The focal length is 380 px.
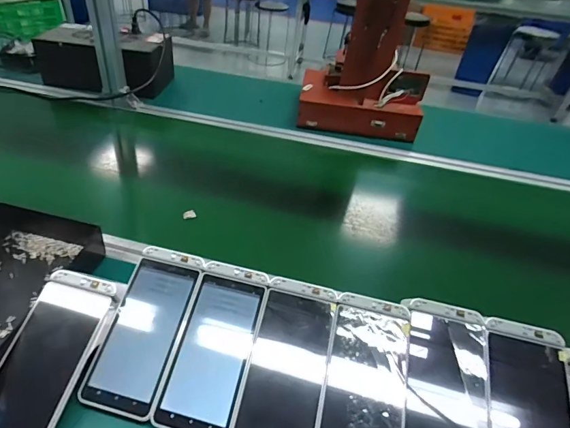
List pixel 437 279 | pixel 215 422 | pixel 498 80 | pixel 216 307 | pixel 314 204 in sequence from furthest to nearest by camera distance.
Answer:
pixel 498 80
pixel 314 204
pixel 437 279
pixel 216 307
pixel 215 422

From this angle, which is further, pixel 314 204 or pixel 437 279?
pixel 314 204

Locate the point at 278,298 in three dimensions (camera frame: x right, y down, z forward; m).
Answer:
(-0.009, 0.099, 0.443)

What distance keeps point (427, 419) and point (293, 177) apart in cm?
59.9

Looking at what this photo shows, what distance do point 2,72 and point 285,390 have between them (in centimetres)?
107.5

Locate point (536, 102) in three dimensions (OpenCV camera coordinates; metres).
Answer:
(1.388, -0.616, 2.326)

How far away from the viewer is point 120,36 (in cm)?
93.8

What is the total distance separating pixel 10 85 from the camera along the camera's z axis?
900 millimetres

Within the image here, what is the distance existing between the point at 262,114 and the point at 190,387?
0.731 metres

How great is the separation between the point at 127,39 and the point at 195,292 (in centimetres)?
76.8

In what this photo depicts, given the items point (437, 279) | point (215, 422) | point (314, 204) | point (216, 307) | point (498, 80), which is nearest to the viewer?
point (215, 422)

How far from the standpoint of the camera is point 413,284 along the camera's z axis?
0.918 metres

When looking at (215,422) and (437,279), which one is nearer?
(215,422)

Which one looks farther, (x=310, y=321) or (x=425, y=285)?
(x=425, y=285)

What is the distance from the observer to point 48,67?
90.8 cm

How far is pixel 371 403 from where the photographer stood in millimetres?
384

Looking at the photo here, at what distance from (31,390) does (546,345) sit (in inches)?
21.91

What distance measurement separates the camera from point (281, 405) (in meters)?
0.379

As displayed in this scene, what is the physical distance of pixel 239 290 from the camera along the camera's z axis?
44.1 centimetres

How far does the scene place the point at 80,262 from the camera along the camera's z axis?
51.0cm

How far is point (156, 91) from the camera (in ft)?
3.149

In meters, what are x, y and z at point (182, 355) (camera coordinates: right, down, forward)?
(-0.113, 0.154, 0.401)

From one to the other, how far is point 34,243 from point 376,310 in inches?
18.71
